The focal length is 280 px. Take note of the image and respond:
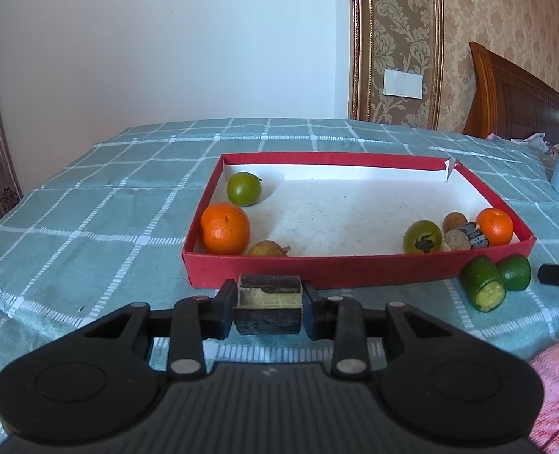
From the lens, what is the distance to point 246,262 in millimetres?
175

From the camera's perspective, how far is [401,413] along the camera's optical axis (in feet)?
0.14

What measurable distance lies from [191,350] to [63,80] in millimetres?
966

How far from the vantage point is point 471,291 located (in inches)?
6.71

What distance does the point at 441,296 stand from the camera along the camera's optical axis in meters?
0.18

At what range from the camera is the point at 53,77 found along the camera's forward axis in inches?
22.73

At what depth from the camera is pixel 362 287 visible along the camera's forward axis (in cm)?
19.7

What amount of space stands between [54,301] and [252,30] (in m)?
0.84

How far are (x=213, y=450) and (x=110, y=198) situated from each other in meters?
0.34

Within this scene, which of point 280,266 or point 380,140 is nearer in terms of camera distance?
point 280,266

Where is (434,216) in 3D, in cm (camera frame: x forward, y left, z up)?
(27.7, -17.0, 1.0)

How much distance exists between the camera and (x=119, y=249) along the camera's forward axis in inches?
8.96

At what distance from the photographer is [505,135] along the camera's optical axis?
934mm

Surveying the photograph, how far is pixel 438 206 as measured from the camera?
0.29 m

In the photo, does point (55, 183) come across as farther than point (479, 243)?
Yes

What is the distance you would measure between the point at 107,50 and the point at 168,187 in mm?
659

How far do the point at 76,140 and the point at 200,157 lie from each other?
629 mm

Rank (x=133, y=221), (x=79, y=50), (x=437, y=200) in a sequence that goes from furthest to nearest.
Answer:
(x=79, y=50)
(x=437, y=200)
(x=133, y=221)

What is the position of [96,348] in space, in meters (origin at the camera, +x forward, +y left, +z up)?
(0.059, 0.048, -0.033)

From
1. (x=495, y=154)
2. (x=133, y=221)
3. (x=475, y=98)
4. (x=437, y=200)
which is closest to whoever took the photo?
(x=133, y=221)

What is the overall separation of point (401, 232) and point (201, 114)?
0.74 meters

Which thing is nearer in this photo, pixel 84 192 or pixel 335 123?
pixel 84 192

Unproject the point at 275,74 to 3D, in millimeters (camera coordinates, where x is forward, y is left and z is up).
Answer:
(786, 8, 469)
